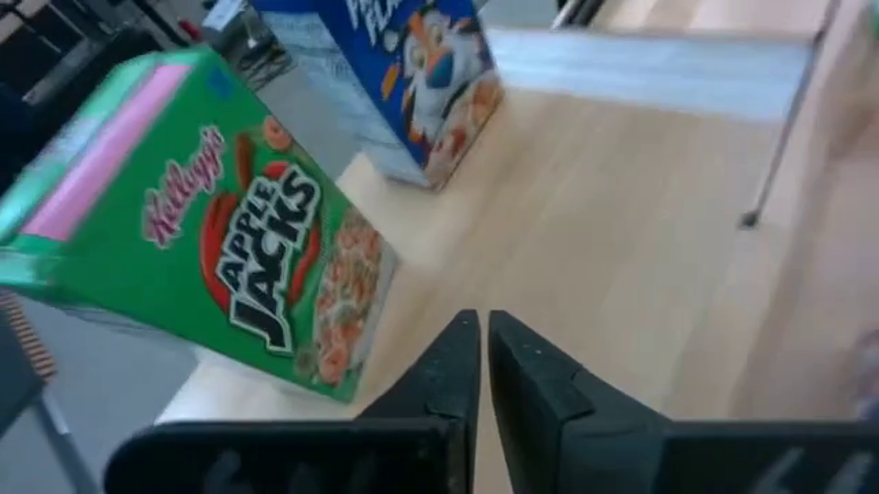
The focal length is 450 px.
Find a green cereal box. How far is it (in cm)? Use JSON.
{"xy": [181, 225], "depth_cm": 12.0}
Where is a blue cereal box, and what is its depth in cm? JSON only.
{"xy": [392, 55], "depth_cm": 17.3}
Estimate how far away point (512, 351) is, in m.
0.081
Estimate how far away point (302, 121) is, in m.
2.143
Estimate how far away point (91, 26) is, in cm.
208.8
